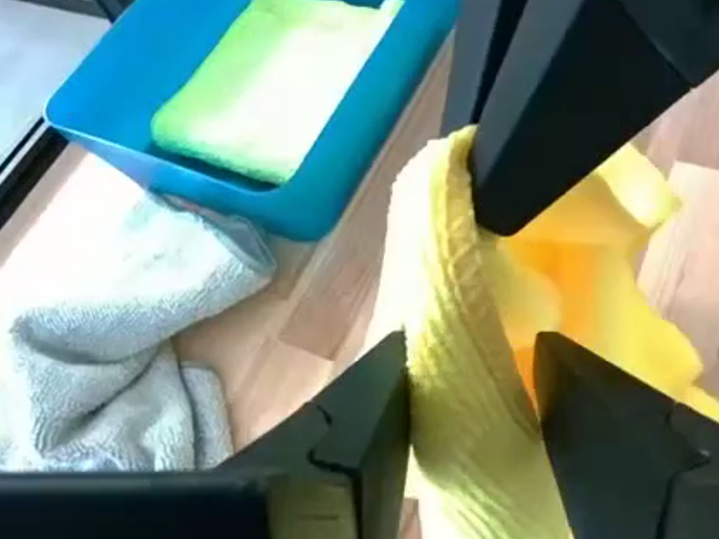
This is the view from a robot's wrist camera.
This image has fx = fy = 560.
By my estimate, pixel (515,173) is 8 cm from the camera.
By my estimate, pixel (19,189) is 43 cm from the camera.
By my estimate, pixel (251,289) is 30 cm from the camera.
By my estimate, pixel (515,443) is 9 cm from the camera.
By my estimate, pixel (57,147) is 44 cm from the camera.
